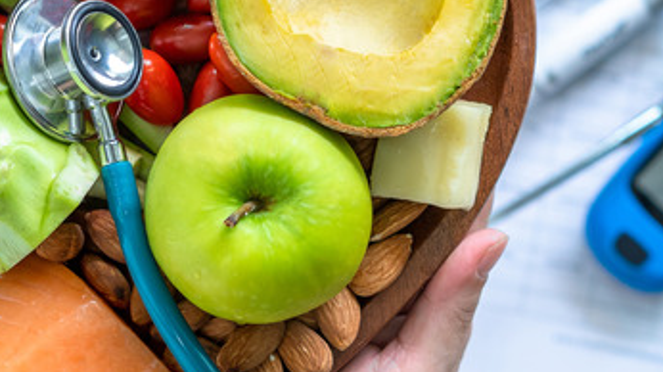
From this vantage point, how far off is the green apple? [cm] Round it.
Roughly 44 cm from the viewpoint.

From this vantage point, how far off is the stethoscope? [cm] Round it.
Roughly 45 cm from the viewpoint.

From this vantage point, how far off is the surface at (587,313)? [cm] Round it.
Roughly 58 cm from the viewpoint.

From this vantage point, how far off is the surface at (265,37)? [cm] Round it.
Roughly 43 cm from the viewpoint.

